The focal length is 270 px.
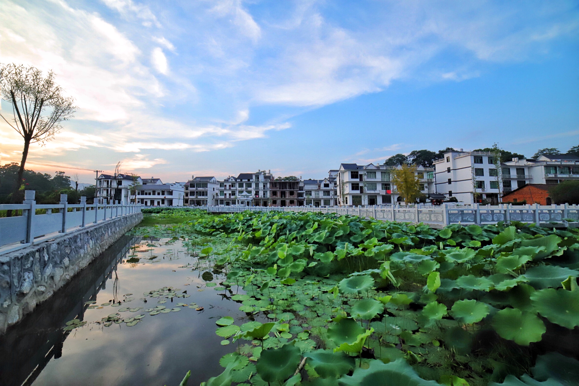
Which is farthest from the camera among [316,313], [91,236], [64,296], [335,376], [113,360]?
[91,236]

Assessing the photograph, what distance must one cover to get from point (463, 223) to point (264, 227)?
7985mm

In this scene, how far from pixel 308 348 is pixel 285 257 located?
7.81 feet

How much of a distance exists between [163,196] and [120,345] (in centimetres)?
5671

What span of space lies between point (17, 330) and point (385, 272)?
4347mm

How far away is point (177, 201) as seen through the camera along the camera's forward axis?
56062 millimetres

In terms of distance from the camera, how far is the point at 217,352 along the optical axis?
2.65 m

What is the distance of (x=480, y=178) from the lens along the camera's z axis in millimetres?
37219

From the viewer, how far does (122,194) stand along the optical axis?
53125 mm

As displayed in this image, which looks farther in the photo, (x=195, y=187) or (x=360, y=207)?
(x=195, y=187)

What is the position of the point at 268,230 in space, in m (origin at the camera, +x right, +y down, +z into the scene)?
(-0.64, 1.16, 8.19)

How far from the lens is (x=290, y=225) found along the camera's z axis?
27.9ft

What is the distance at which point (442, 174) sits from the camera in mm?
42531

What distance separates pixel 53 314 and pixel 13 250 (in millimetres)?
1018

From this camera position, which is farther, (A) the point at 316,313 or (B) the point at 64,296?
(B) the point at 64,296

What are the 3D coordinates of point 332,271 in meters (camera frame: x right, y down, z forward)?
(0.84, 1.53, 5.21)

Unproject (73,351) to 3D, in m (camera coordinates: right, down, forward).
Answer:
(-2.21, 1.63, 2.75)

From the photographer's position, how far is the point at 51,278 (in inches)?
173

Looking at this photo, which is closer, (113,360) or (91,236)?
(113,360)

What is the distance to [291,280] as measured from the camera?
3834 millimetres

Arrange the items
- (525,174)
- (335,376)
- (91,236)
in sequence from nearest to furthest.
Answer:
(335,376) → (91,236) → (525,174)

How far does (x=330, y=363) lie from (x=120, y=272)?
601 cm

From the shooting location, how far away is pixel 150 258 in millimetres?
7340
